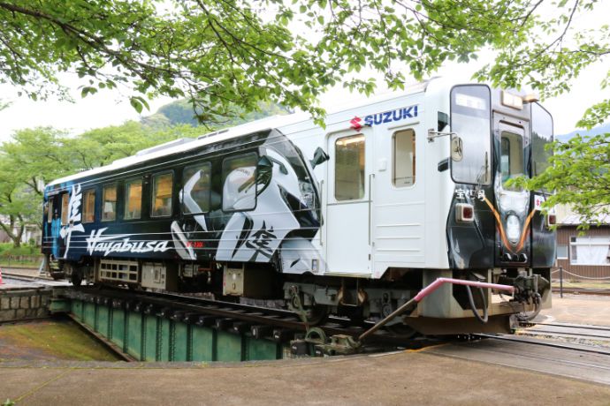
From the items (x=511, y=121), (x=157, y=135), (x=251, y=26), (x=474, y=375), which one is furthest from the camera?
(x=157, y=135)

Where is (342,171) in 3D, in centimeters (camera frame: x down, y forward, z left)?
(-42, 723, -50)

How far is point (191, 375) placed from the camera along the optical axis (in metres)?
5.12

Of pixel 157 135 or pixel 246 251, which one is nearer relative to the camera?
pixel 246 251

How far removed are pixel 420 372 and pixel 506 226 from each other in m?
2.55

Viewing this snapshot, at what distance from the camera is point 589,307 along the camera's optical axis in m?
12.0

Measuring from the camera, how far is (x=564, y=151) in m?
5.86

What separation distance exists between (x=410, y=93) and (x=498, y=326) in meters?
3.11

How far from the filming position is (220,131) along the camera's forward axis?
10.1 meters

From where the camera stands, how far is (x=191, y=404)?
4.18m

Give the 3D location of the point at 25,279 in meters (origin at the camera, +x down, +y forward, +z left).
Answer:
(3.27, 23.38, 11.96)

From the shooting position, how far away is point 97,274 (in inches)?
562

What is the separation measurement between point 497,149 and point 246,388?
4.28 metres

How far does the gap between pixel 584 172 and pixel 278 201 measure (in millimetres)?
4092

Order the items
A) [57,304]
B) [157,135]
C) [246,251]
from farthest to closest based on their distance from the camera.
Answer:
[157,135]
[57,304]
[246,251]

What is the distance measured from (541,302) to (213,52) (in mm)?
5082

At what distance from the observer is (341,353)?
6.57 m

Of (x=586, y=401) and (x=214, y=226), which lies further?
(x=214, y=226)

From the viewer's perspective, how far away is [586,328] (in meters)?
8.72

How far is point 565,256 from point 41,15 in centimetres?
2347

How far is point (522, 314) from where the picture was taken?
7.12 metres

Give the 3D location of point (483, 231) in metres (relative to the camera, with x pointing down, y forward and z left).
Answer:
(0.34, 6.51, -2.12)
